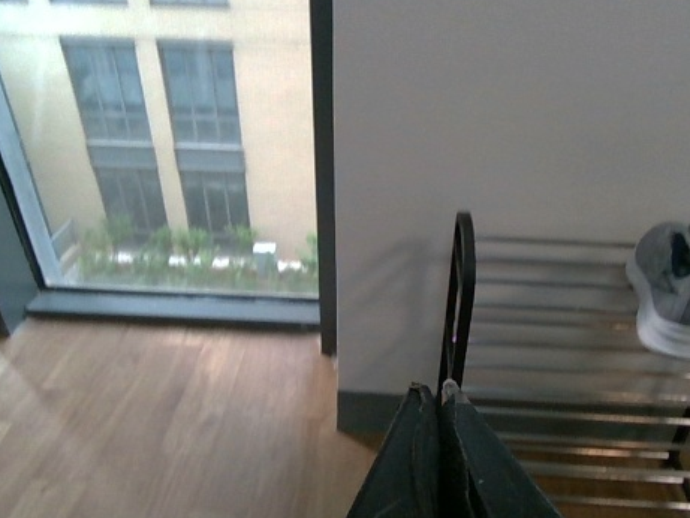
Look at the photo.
depth to the surface at [337, 445] (m) = 1.09
the surface at [407, 249] depth value (m) = 0.89
nearer of the surface at [298, 361] and the surface at [494, 484] = surface at [494, 484]
the surface at [289, 331] camera distance (m) = 1.41
d(the surface at [307, 354], the surface at [494, 484]) (m) = 1.27
the surface at [307, 354] depth value (m) = 1.33
the surface at [44, 274] z-depth (m) = 1.64
